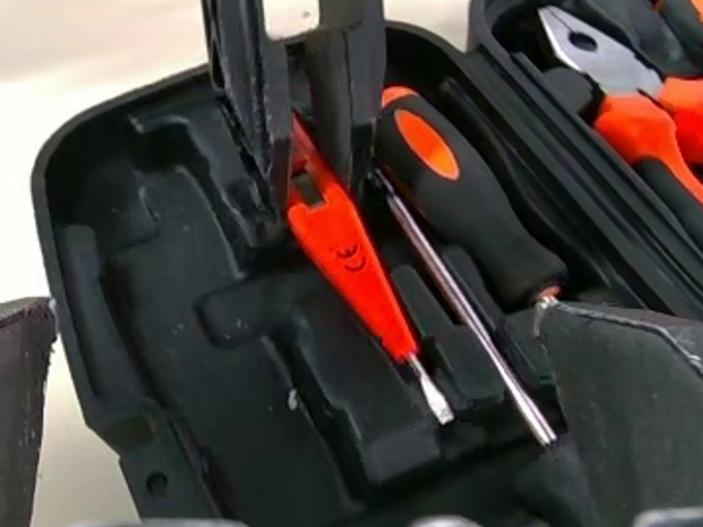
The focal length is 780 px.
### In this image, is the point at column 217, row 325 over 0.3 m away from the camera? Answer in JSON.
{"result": false}

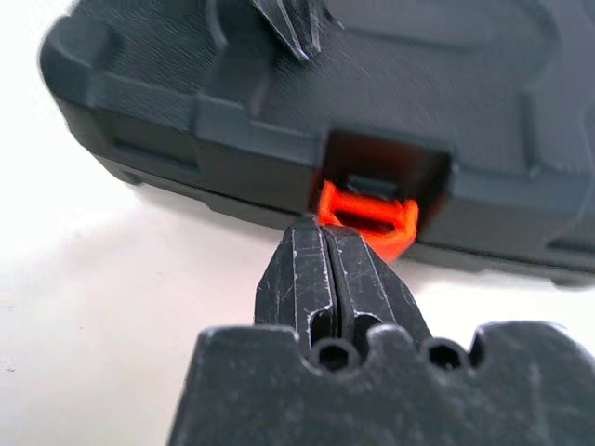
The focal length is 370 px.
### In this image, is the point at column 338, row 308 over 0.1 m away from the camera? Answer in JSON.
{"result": false}

